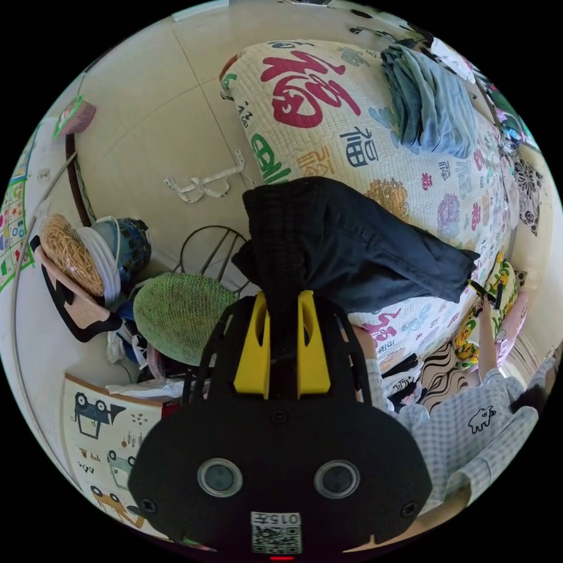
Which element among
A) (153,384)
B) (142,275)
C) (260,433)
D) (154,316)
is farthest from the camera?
(142,275)

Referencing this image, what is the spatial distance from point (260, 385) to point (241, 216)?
2.167 feet

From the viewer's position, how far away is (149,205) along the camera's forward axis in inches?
19.58

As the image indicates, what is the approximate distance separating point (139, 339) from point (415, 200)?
2.610ft

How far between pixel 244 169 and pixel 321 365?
0.678m

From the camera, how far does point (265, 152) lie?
243 millimetres

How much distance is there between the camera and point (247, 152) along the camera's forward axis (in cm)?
48.7

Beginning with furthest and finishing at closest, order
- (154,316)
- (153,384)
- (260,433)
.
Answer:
1. (153,384)
2. (154,316)
3. (260,433)

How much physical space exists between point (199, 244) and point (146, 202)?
1.027ft

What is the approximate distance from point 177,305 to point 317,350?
1.024ft

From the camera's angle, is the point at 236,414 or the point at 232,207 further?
the point at 232,207

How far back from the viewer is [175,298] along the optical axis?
28.0 cm

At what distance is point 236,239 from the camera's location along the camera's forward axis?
659 millimetres

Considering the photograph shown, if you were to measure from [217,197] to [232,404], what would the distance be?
2.237ft

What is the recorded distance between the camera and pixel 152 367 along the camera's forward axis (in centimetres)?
37.0

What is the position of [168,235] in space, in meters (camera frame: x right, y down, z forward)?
(-0.491, -0.222, 0.584)

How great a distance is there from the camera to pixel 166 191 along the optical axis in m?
0.491

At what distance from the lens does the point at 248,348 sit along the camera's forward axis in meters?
0.077

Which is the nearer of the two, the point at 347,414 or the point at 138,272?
the point at 347,414

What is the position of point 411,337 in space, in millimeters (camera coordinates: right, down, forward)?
(512, 199, 520)

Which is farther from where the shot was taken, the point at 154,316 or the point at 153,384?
the point at 153,384

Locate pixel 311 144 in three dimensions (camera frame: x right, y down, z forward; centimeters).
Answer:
(4.4, -22.0, 19.6)

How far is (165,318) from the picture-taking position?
0.303 metres
